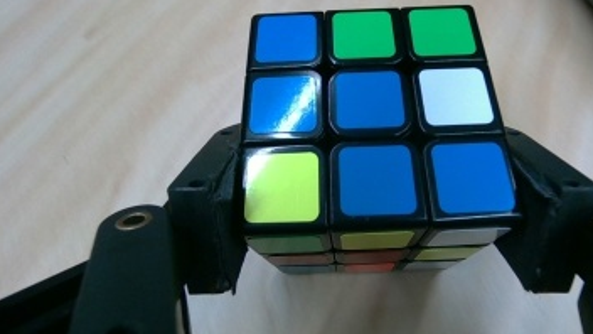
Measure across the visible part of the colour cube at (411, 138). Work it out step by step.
Actual size ~ 5.7 cm
Opposite edges: (243, 146), (504, 134)
Size in the image = sqrt((504 - 243)**2 + (146 - 134)**2) = 261 px
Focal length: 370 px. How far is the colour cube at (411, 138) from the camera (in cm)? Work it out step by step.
Distance from the camera = focal length * actual size / size in the image = 370 * 5.7 / 261 = 8.1 cm
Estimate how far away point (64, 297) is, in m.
0.065
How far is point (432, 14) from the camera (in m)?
0.093
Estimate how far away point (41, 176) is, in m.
0.140
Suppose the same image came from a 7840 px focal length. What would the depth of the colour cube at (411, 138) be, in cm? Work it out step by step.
Distance from the camera = focal length * actual size / size in the image = 7840 * 5.7 / 261 = 171.2 cm
